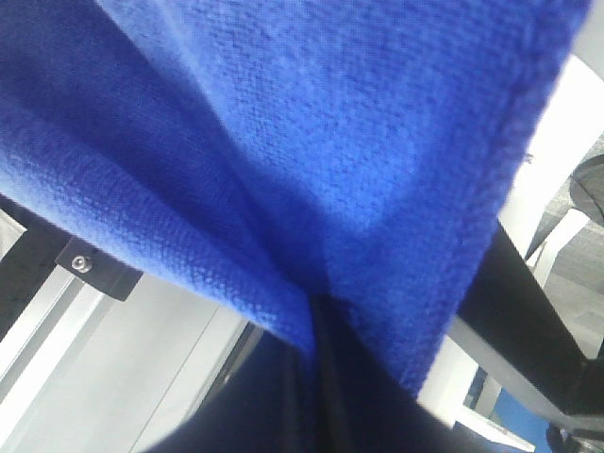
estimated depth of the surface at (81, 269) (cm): 28.8
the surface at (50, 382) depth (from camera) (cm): 28.0
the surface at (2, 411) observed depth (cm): 26.7
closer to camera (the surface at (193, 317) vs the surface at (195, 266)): surface at (195, 266)
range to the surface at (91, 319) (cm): 29.1
